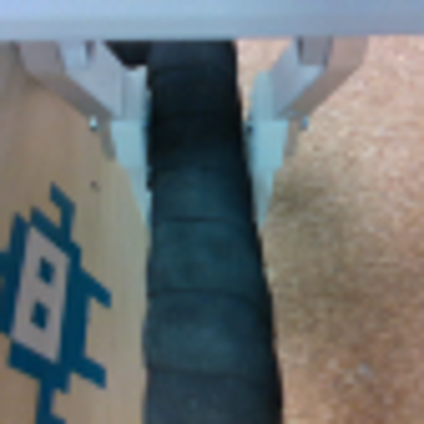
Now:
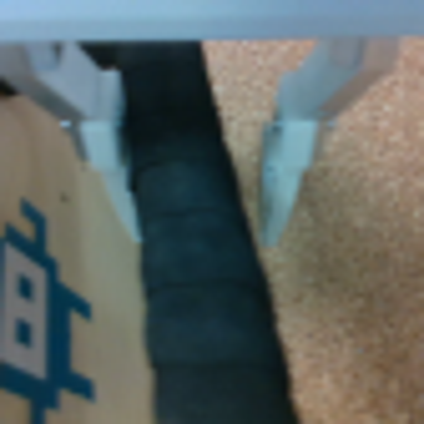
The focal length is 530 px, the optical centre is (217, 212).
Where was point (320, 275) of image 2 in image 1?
out of view
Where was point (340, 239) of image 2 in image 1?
out of view
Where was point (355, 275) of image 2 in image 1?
out of view
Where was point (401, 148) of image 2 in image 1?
out of view
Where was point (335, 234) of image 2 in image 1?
out of view
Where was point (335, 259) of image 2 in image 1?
out of view
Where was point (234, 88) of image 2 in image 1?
out of view
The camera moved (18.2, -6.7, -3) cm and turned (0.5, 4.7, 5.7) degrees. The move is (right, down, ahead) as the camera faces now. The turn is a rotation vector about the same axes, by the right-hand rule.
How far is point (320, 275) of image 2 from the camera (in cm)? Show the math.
Match in image 1: out of view, so can't triangulate
Estimated depth ≈ 27.7 cm
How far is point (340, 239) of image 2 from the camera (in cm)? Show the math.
Match in image 1: out of view, so can't triangulate
Estimated depth ≈ 28.2 cm
